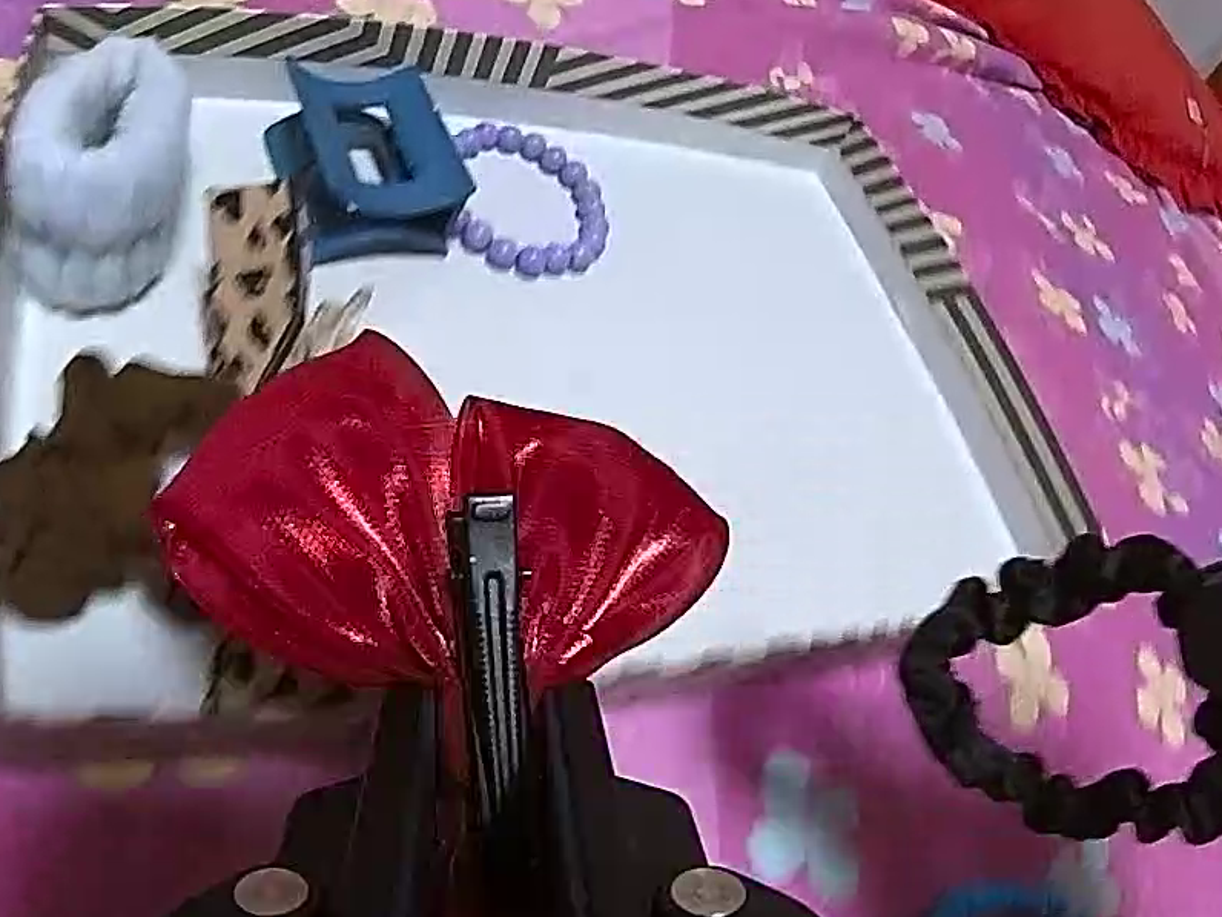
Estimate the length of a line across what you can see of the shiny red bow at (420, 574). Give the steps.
Physical span ≈ 4.2 cm
Edges: (376, 684), (490, 402)
Span in pixels = √((490 − 376)² + (684 − 402)²) = 304 px
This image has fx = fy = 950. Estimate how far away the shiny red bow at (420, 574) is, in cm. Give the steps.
Distance = focal length × physical span ÷ span in pixels = 950 × 4.2 ÷ 304 = 13.1 cm
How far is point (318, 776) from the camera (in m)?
0.195
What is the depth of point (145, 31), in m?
0.267
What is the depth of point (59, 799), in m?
0.173
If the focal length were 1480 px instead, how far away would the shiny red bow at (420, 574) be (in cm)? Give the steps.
Distance = focal length × physical span ÷ span in pixels = 1480 × 4.2 ÷ 304 = 20.4 cm
